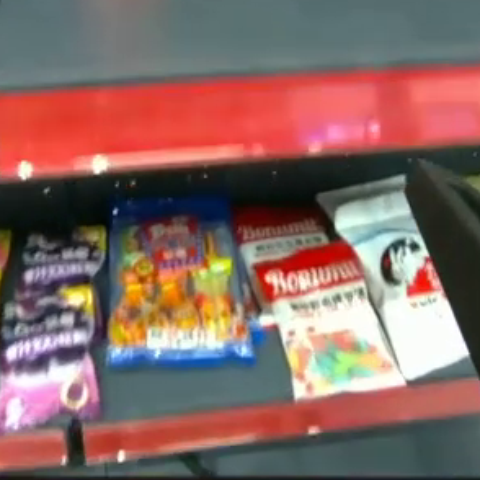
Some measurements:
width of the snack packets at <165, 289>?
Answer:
15.7 centimetres
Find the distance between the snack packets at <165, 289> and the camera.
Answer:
61.8 centimetres
